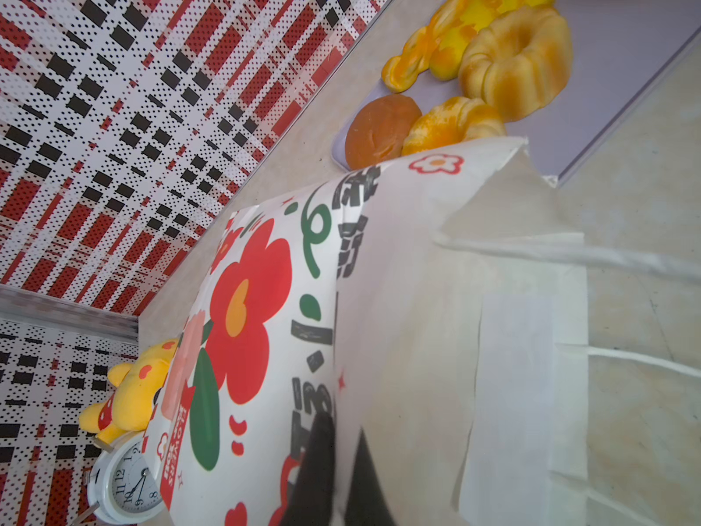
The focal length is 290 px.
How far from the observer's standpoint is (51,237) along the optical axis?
0.47m

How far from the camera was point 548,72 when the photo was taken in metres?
0.24

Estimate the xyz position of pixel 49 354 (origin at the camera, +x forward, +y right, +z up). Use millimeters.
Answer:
(478, -515, -147)

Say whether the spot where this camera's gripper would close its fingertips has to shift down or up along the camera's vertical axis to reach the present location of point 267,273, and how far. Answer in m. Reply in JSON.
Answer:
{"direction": "up", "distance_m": 0.045}

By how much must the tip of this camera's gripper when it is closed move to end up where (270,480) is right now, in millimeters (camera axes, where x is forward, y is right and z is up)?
(9, -23, -22)

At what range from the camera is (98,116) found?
16.40 inches

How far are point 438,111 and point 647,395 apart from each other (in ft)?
0.78

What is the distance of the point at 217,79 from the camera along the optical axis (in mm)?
471

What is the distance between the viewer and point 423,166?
0.332 ft

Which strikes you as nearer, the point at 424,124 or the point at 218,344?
the point at 218,344

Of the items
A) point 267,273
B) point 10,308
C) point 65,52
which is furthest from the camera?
point 10,308

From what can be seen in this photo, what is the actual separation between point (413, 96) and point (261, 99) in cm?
29.9

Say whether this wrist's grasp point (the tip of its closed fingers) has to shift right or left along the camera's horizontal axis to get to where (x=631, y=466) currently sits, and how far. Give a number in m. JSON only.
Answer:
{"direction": "right", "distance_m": 0.157}

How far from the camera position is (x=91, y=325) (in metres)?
0.55

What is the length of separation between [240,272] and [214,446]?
77mm

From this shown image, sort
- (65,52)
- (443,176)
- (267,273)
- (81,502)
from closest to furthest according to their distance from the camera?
(443,176)
(267,273)
(65,52)
(81,502)

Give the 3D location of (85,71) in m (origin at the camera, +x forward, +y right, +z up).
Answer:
(0.383, -0.364, 0.246)

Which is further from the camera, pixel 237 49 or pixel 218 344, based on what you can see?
pixel 237 49

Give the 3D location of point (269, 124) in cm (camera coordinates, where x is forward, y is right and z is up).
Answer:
(55.3, -15.6, 24.7)

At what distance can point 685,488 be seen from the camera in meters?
0.16

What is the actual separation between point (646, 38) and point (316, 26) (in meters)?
0.45

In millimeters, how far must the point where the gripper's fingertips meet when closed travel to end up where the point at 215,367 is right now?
78

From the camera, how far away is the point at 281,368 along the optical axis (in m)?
0.11

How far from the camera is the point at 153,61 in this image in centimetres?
41.6

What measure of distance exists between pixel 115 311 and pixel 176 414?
1.915 ft

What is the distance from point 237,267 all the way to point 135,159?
1.489 feet

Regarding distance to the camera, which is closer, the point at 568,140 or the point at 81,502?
the point at 568,140
